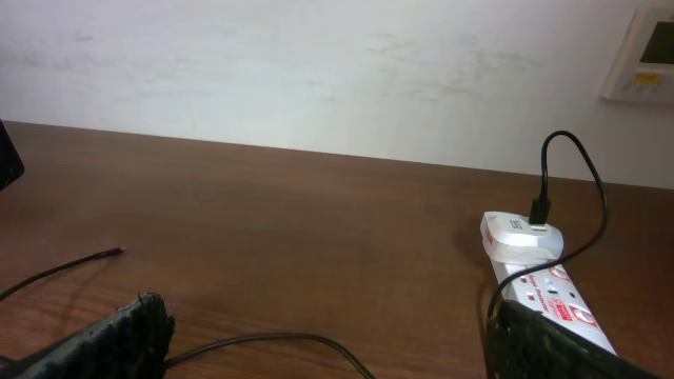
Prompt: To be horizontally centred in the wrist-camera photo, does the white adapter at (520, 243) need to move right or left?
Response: left

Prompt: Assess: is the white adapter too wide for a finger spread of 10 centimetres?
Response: no

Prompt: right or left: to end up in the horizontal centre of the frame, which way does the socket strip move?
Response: left

